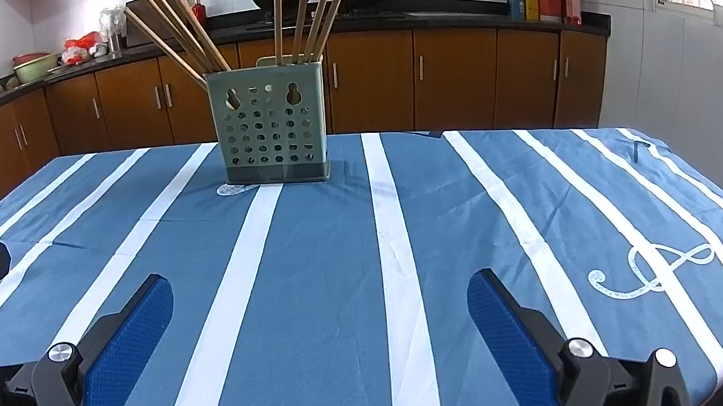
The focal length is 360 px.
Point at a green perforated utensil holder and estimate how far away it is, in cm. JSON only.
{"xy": [271, 138], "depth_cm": 40.6}
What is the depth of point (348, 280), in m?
0.269
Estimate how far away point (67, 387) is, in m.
0.051
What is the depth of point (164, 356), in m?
0.205
